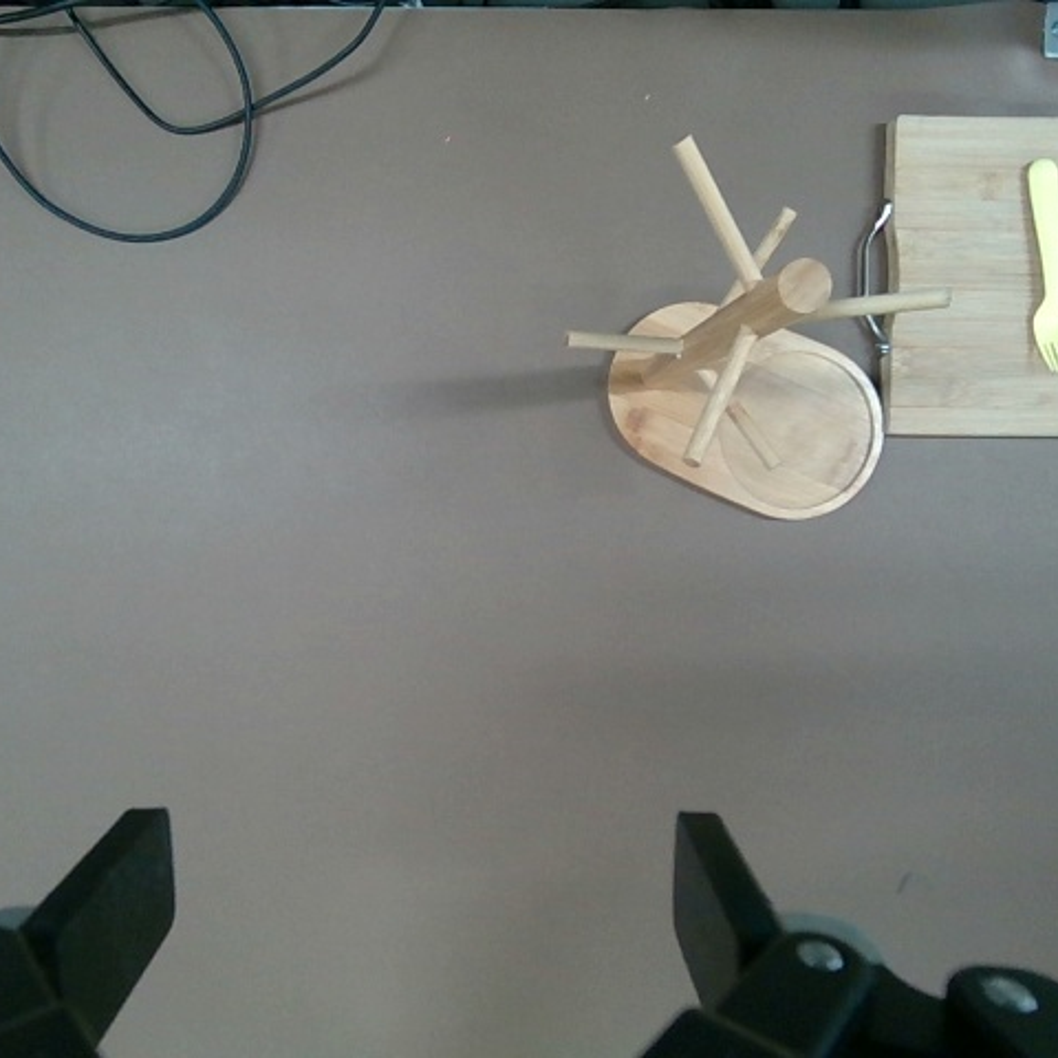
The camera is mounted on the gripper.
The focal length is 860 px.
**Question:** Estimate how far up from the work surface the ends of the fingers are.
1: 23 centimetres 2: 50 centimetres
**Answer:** 2

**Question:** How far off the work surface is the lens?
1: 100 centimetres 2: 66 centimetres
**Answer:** 2

